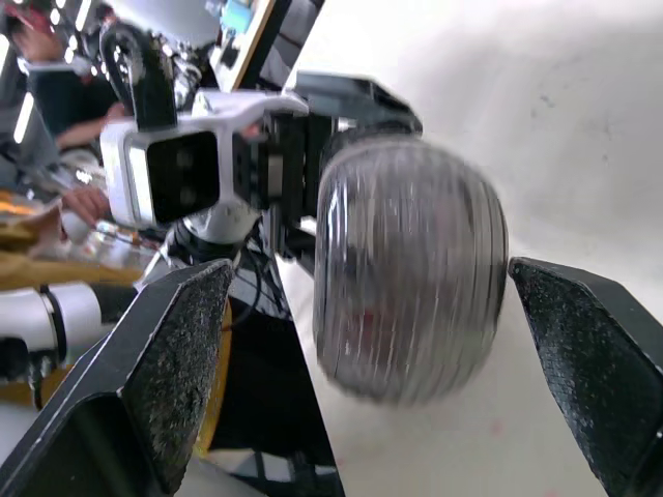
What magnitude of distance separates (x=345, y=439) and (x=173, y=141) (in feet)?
0.728

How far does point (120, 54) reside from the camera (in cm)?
16.9

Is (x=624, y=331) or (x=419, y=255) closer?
(x=624, y=331)

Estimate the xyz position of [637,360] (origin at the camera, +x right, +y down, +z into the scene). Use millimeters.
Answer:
(46, 17, 60)

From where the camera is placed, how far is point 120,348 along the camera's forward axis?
0.062 metres

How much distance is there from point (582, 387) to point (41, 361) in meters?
0.389

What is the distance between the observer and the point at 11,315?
0.329m

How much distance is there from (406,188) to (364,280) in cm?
2.3

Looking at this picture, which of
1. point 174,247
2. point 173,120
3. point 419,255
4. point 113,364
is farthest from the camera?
point 174,247

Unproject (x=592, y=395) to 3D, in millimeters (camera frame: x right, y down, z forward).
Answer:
(46, 26, 71)

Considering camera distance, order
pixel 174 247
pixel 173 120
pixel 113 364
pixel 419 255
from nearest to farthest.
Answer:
pixel 113 364 → pixel 419 255 → pixel 173 120 → pixel 174 247

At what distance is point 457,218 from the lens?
93 millimetres

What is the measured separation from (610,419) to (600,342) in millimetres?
13

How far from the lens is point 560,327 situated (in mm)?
81

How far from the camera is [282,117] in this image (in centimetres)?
19.5

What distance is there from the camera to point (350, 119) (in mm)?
167

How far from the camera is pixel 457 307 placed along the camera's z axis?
0.094 meters

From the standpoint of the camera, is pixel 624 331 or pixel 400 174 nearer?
pixel 624 331

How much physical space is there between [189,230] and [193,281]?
11.08 inches

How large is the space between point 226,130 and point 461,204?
13.5cm

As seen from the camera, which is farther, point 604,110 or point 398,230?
point 604,110

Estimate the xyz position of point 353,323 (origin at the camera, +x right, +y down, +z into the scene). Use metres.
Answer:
(0.005, 0.018, 0.096)

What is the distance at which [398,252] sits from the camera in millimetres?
90
